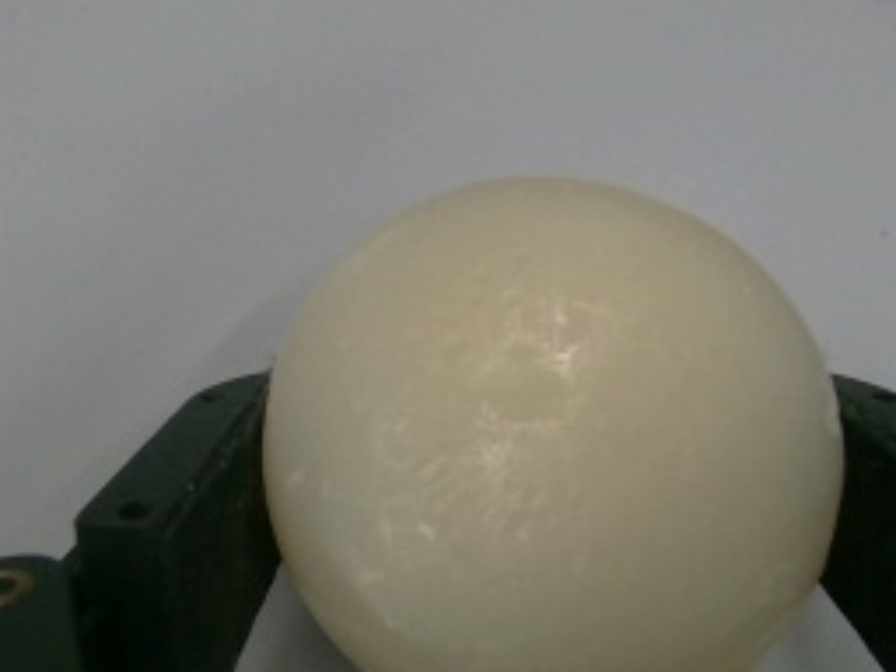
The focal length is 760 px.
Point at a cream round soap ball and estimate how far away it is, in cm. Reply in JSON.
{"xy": [554, 432], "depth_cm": 6.9}
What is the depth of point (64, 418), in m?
0.12
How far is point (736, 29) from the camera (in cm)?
15.1
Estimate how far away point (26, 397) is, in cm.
11.7
